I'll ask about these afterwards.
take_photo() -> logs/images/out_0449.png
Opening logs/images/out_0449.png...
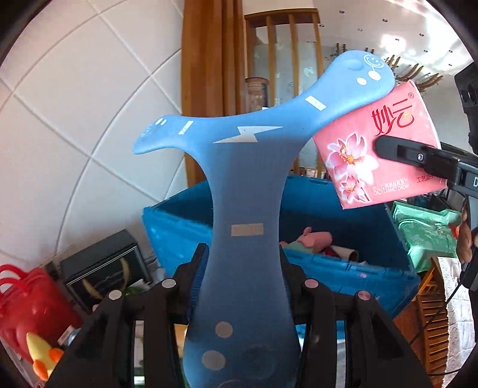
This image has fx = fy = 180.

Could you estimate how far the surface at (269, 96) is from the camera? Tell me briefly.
The surface at (269, 96) sits about 1250 millimeters away.
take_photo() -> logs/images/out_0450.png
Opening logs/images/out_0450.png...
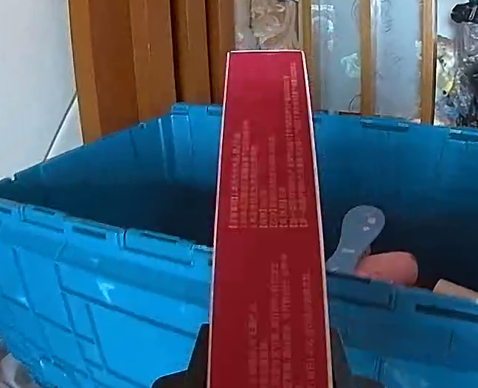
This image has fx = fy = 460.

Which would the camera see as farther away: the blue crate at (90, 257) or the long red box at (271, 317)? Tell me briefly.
That's the blue crate.
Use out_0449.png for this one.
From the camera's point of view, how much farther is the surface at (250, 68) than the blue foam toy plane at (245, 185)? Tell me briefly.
About 1228 millimeters.
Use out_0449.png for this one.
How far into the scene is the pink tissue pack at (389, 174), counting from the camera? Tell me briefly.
Roughly 101 millimeters.
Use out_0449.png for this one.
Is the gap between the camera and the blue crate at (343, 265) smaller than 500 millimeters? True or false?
true
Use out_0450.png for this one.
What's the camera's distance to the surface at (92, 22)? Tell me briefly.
776 millimeters or so.
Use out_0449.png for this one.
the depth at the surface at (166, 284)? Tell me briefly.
The surface at (166, 284) sits about 75 millimeters away.
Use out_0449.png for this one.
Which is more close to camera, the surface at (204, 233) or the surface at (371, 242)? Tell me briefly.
The surface at (204, 233) is nearer.
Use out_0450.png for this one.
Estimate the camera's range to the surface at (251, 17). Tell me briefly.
Estimated at 1278 millimeters.
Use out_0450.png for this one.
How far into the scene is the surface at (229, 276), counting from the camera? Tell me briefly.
The surface at (229, 276) sits about 97 millimeters away.
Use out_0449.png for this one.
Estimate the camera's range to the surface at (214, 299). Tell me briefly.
Depth: 68 millimeters.
